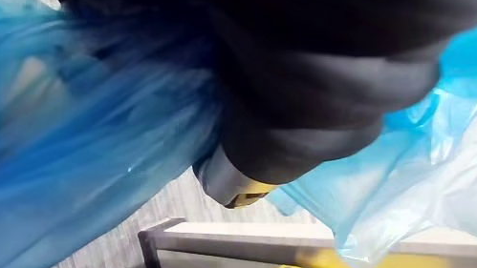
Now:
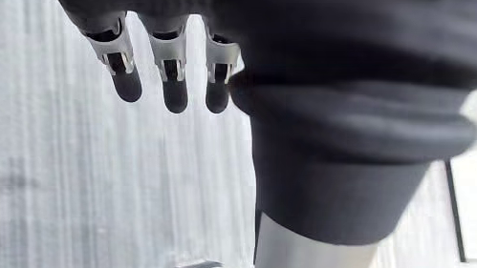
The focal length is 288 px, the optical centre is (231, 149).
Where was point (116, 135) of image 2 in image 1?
hidden
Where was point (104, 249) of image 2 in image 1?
hidden
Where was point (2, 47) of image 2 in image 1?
out of view
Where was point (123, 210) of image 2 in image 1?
hidden
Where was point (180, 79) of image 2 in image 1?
moved
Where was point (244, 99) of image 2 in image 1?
on the gripper
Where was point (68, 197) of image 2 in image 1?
out of view
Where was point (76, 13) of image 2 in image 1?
on the gripper
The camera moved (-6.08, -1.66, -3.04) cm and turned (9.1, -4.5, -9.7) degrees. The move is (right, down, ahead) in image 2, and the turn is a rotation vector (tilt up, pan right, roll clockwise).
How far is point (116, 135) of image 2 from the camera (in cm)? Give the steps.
Same point in image 1: hidden, so can't triangulate
Depth by eye: about 59.1 cm
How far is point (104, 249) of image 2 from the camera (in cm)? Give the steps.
Same point in image 1: hidden, so can't triangulate
Depth by eye: about 55.0 cm
